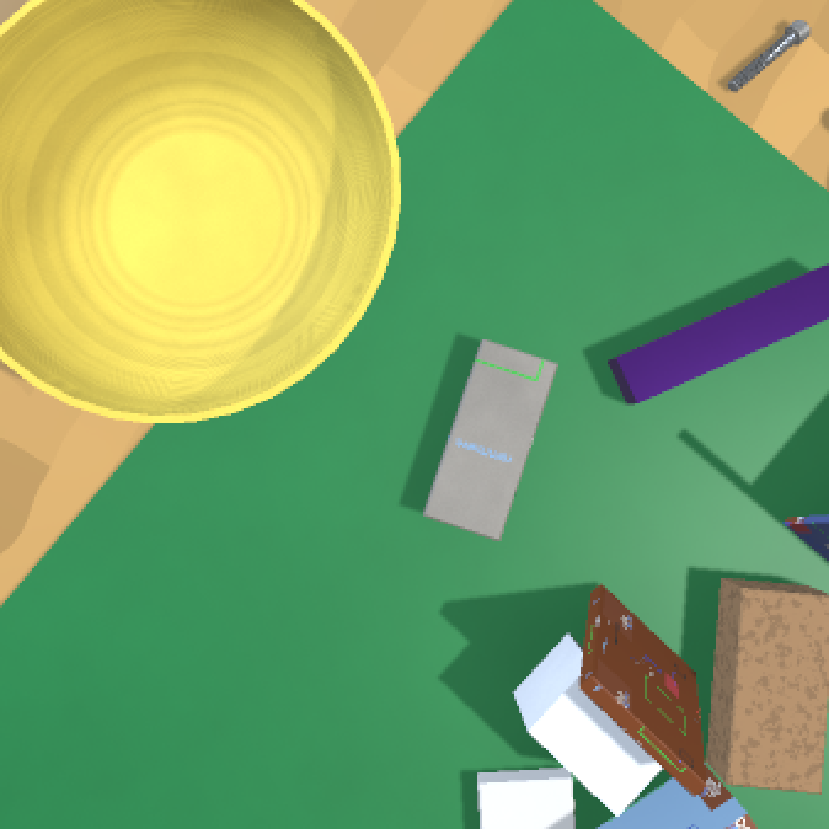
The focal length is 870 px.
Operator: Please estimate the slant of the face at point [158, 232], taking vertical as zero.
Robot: 90°.
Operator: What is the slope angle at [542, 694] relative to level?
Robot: 89°.
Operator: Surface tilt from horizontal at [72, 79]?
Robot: 45°.
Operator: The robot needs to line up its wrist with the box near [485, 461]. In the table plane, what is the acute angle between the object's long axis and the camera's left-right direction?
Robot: 71°.
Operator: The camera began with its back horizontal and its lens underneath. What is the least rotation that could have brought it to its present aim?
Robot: 1°.
